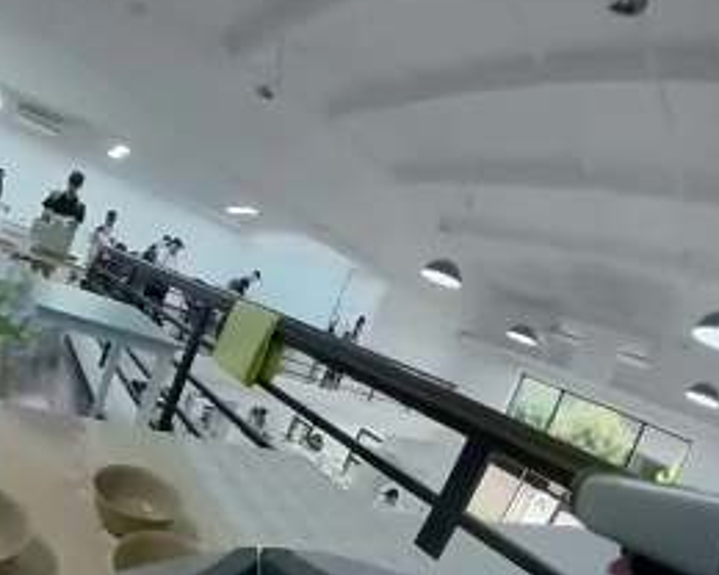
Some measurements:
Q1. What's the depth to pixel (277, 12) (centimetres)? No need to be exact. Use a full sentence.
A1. Relative to the camera, pixel (277, 12) sits at a depth of 334cm.

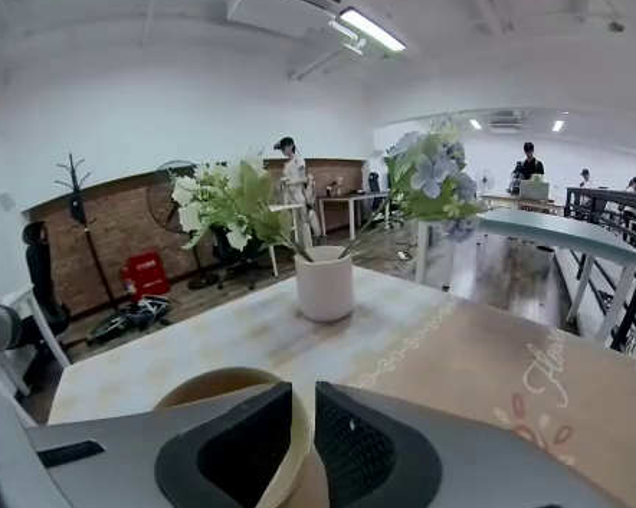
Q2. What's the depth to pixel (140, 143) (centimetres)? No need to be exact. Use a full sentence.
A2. Relative to the camera, pixel (140, 143) sits at a depth of 187cm.

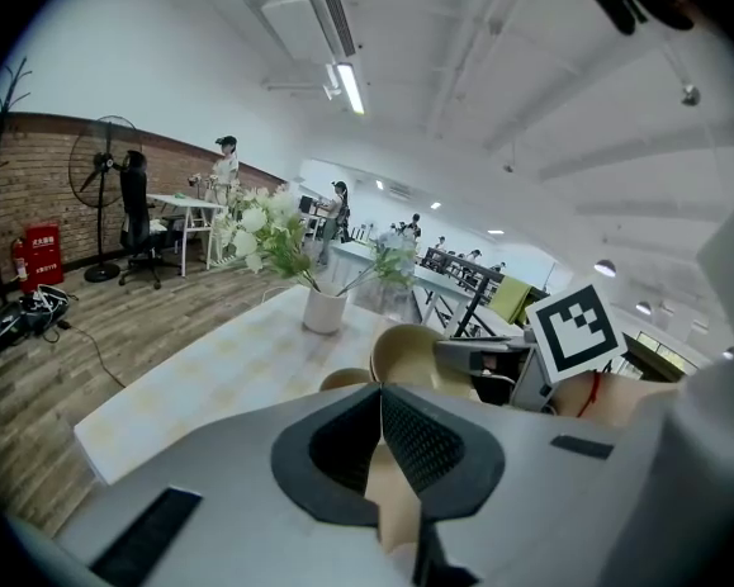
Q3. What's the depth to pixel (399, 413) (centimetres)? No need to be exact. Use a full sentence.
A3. Relative to the camera, pixel (399, 413) sits at a depth of 8cm.

